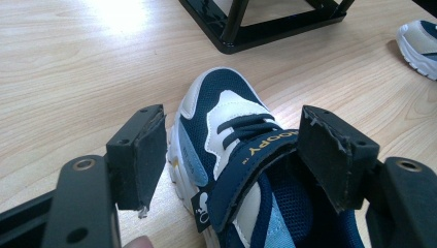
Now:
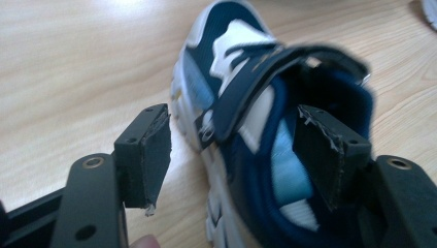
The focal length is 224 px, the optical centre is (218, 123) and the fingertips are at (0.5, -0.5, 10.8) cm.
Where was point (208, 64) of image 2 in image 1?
[202, 139]
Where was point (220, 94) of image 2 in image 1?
[214, 174]
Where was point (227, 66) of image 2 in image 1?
[220, 144]
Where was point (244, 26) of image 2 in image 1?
[235, 97]
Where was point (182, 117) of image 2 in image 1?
[180, 184]
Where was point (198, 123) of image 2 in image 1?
[195, 201]
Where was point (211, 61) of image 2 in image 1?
[205, 135]
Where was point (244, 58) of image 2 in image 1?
[235, 138]
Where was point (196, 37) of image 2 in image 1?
[189, 110]
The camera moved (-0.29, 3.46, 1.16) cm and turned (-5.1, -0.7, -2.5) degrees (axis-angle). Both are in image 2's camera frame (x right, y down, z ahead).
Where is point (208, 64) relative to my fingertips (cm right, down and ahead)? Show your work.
Match in image 1: (202, 139)
Lens distortion: small
With the camera's turn undone = (202, 139) rotated by (5.1, 0.7, 2.5) degrees = (205, 118)
Parallax in y = 118 - 64 = 54 px
Pixels from centre = 118 - 123 = -5 px
Depth = (focal length * move down - pixels from centre * move ahead) / parallax = (224 * 3.46 - (-5) * 1.16) / 54 = (775.04 - (-5.8)) / 54 = 780.84 / 54 = 14.5 cm
Right of the camera = (x - centre x) * depth / focal length = (208 - 218) * 14.5 / 224 = -0.6 cm
Down from the camera = (y - centre y) * depth / focal length = (64 - 123) * 14.5 / 224 = -3.8 cm
From the fingertips = (right, down, depth) - fingertips = (-0.6, -3.8, 14.5) - (0.5, -0.5, 10.8) = (-1.1, -3.3, 3.7) cm
Between the fingers? no
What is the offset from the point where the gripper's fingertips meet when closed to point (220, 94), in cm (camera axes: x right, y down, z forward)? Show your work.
Match in image 1: (214, 174)
Lens distortion: small
With the camera's turn undone = (214, 174) rotated by (5.1, 0.7, 2.5) degrees = (215, 153)
Parallax in y = 153 - 94 = 59 px
Pixels from centre = 153 - 123 = 30 px
Depth = (focal length * move down - pixels from centre * move ahead) / parallax = (224 * 3.46 - 30 * 1.16) / 59 = (775.04 - 34.8) / 59 = 740.24 / 59 = 12.5 cm
Right of the camera = (x - centre x) * depth / focal length = (220 - 218) * 12.5 / 224 = 0.1 cm
Down from the camera = (y - centre y) * depth / focal length = (94 - 123) * 12.5 / 224 = -1.6 cm
From the fingertips = (right, down, depth) - fingertips = (0.1, -1.6, 12.5) - (0.5, -0.5, 10.8) = (-0.4, -1.1, 1.7) cm
Between the fingers? no
